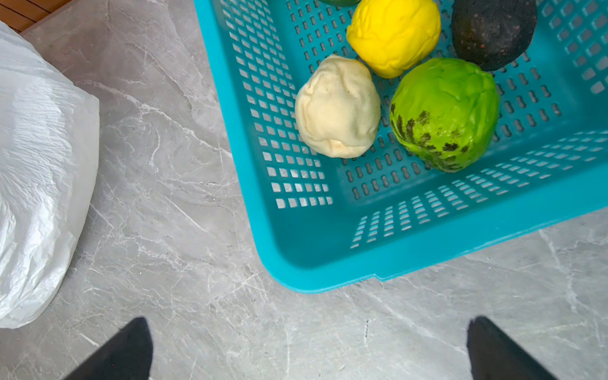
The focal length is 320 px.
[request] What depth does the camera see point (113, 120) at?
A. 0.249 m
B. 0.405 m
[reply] B
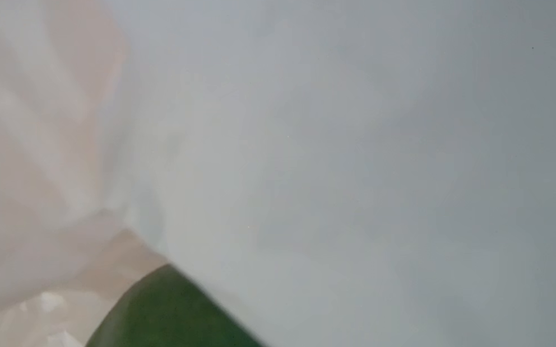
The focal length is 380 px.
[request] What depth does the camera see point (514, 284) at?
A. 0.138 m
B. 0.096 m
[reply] B
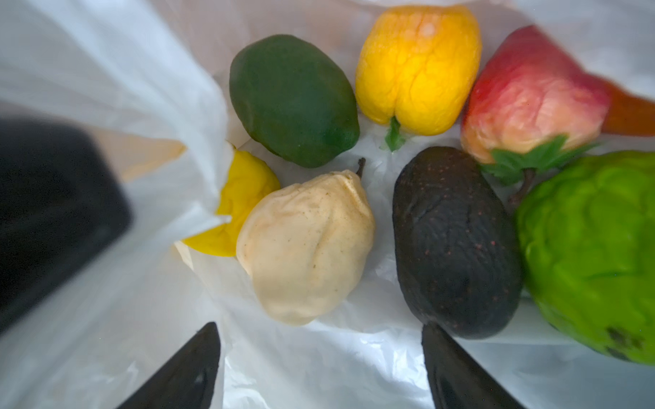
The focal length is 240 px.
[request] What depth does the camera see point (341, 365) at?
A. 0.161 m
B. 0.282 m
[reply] A
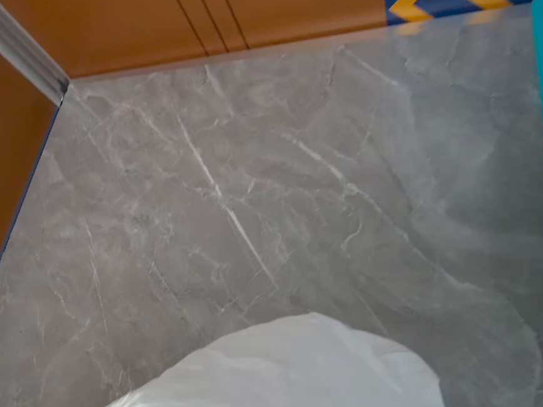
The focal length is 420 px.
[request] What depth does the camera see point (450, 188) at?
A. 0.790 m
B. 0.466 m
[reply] B
